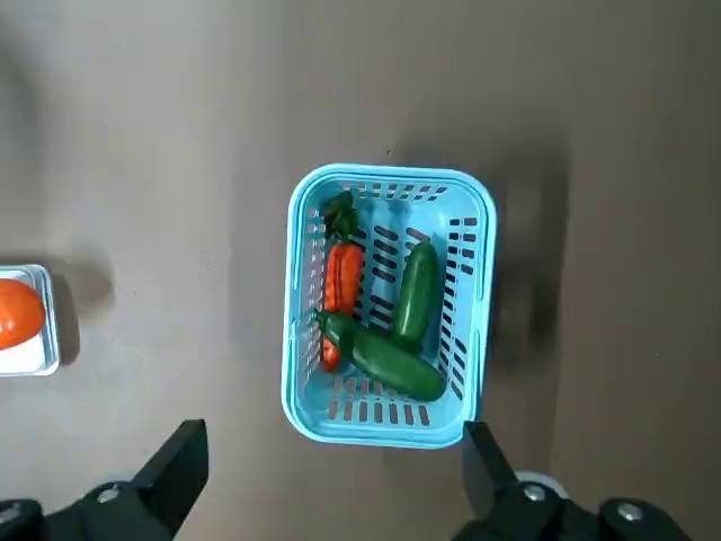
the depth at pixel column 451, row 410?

467 millimetres

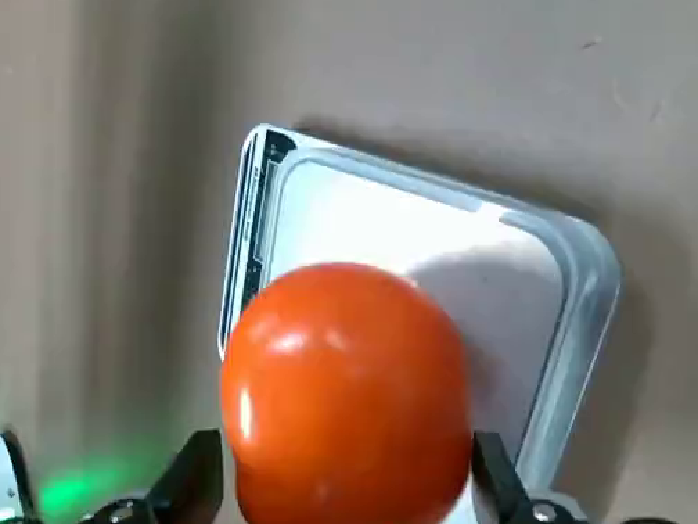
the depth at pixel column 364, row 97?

252 millimetres

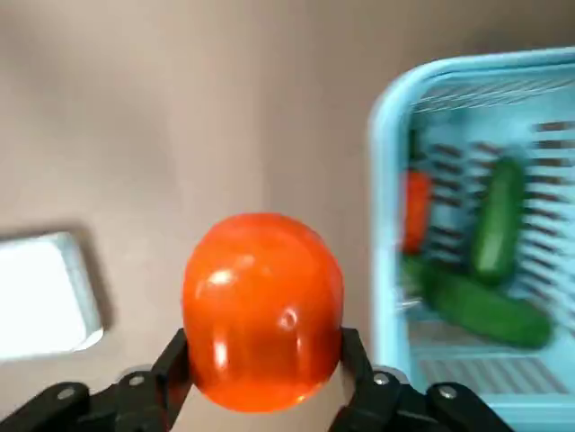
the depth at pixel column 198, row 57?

375 millimetres

